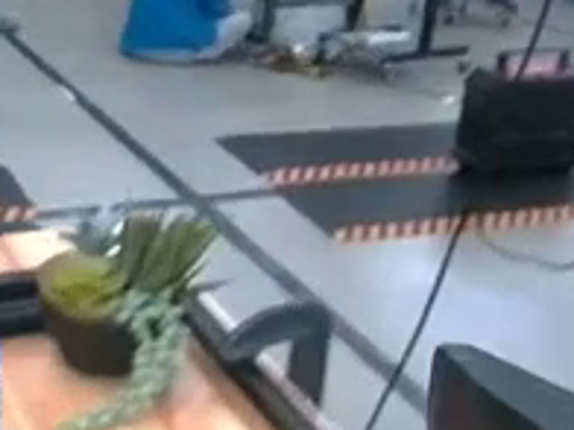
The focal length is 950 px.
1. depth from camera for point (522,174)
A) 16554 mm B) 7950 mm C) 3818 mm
C
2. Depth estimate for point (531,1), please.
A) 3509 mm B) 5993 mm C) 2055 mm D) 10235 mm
B
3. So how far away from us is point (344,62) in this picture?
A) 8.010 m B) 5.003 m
B
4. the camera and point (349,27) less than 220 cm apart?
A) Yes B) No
B
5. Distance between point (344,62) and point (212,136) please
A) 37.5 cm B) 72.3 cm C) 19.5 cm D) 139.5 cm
D
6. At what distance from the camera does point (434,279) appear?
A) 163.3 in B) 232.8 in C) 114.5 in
C
